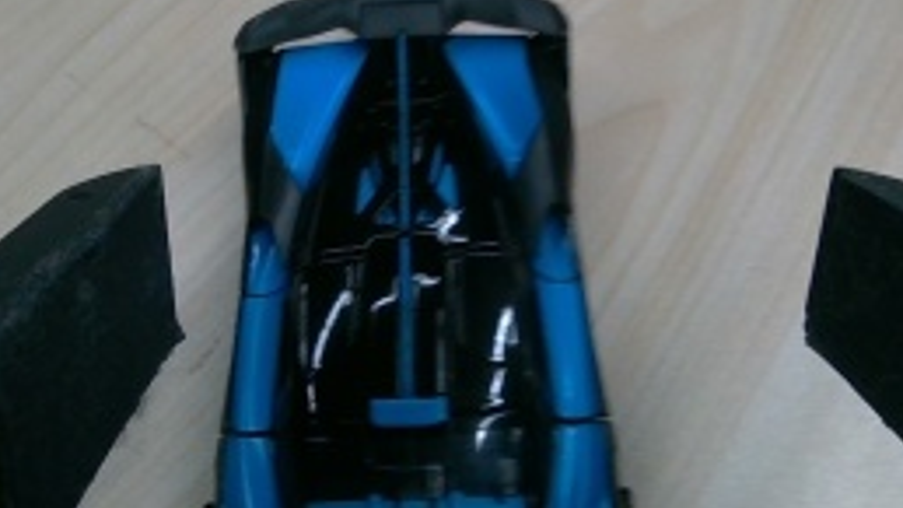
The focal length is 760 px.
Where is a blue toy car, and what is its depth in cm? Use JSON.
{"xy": [414, 457], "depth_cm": 11.7}
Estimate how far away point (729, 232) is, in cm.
16.4
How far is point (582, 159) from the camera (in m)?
0.176
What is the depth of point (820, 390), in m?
0.146
